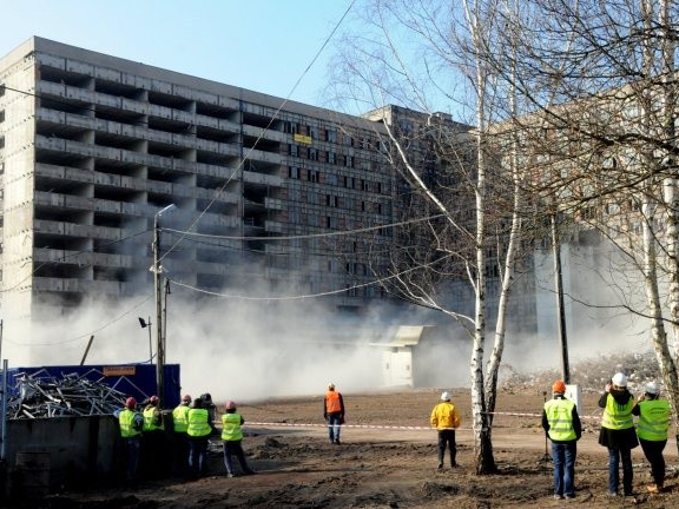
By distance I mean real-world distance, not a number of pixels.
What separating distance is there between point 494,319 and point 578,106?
194 feet

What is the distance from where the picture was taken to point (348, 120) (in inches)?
687

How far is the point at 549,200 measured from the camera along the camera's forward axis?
30.1 feet

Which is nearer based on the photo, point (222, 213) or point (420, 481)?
point (420, 481)

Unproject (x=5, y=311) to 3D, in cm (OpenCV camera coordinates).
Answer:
(-2646, 453, 6235)

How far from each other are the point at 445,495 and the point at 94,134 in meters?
59.1

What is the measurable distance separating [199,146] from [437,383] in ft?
103

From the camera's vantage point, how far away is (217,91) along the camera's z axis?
74959 mm

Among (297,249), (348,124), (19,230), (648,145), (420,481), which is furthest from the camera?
(297,249)

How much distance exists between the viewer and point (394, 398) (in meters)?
44.0

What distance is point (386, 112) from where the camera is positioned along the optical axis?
53.6ft

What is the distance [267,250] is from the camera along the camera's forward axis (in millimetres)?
74463

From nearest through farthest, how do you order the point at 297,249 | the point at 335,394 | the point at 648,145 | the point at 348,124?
the point at 648,145 → the point at 348,124 → the point at 335,394 → the point at 297,249

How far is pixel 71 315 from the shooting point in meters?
61.4

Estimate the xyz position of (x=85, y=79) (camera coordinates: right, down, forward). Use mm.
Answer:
(-21437, -14774, 66388)

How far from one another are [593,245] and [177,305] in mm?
38455

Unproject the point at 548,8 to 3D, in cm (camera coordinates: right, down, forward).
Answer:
(223, -262, 833)

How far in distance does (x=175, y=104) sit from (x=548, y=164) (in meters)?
68.2

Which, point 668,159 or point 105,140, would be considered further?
point 105,140

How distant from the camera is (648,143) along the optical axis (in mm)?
7780

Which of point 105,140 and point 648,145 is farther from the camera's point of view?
point 105,140

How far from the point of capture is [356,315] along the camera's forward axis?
7930 centimetres

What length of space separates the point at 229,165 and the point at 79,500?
61.6 metres
